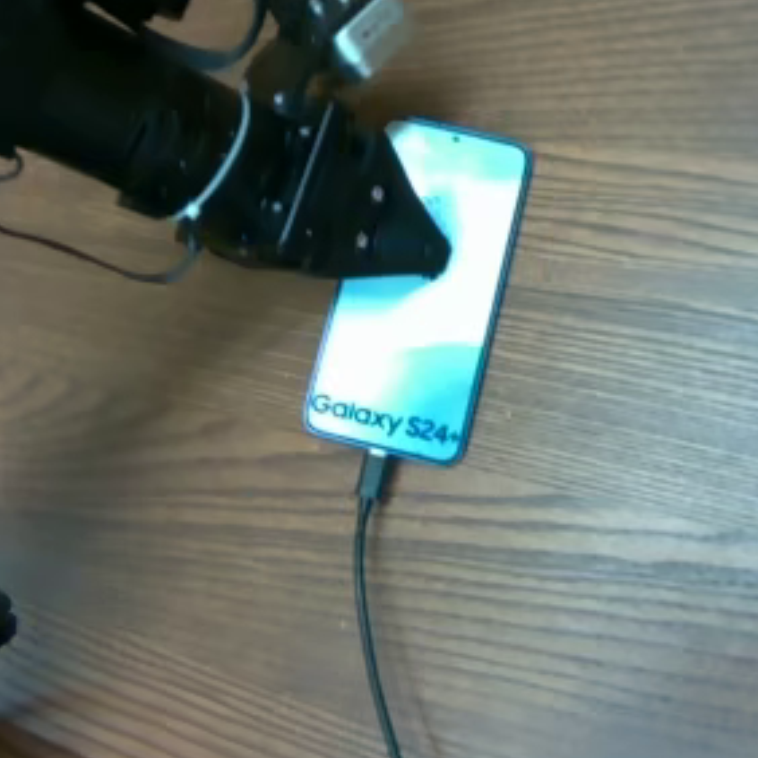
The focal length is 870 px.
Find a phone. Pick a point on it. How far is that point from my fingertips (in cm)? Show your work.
Where the fingertips would meet: pixel (414, 608), depth ≈ 9.5 cm
Phone: pixel (391, 399), depth ≈ 40.9 cm
Forward = object depth − fingertip depth = 40.9 − 9.5 = 31.4 cm
Right of the fingertips ≈ -1.2 cm
Down from the fingertips ≈ 1.7 cm
Distance = √(forward² + right² + down²) = √(31.4² + (-1.2)² + 1.7²) = 31.5 cm
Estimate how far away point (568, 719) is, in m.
0.363
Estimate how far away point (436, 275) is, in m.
0.416
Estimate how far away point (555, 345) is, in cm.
40.4
